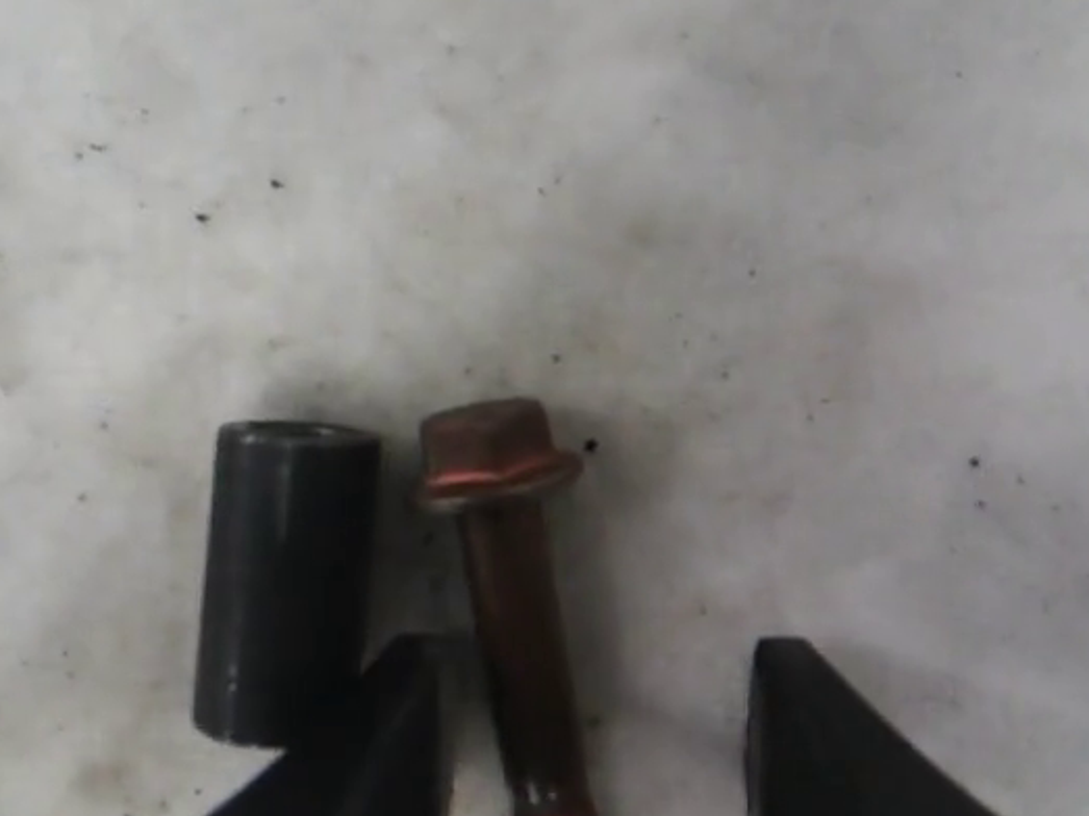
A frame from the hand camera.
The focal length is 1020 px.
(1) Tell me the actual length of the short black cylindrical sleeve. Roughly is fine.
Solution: About 34 millimeters
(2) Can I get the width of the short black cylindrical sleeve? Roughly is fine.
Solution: About 17 millimeters
